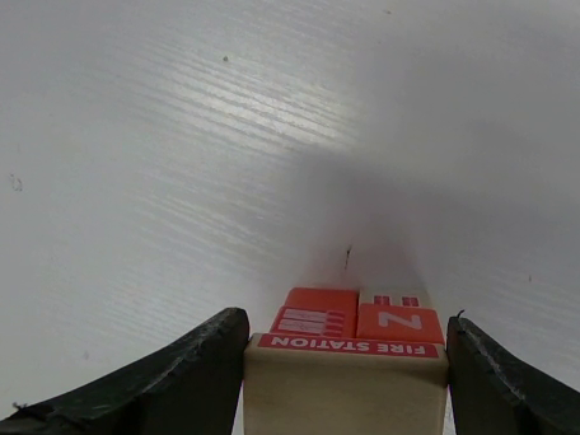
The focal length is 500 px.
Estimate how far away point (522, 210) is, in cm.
21.1
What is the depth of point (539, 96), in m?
0.20
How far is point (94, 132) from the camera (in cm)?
20.3
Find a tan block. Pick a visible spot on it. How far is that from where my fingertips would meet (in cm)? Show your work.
Where the fingertips would meet: at (345, 325), depth ≈ 14.9 cm
Tan block: at (317, 391), depth ≈ 14.1 cm
Forward = object depth - fingertip depth = 14.1 - 14.9 = -0.8 cm
Right of the fingertips ≈ -0.8 cm
Down from the fingertips ≈ 1.8 cm
Distance = √(forward² + right² + down²) = √((-0.8)² + (-0.8)² + 1.8²) = 2.1 cm
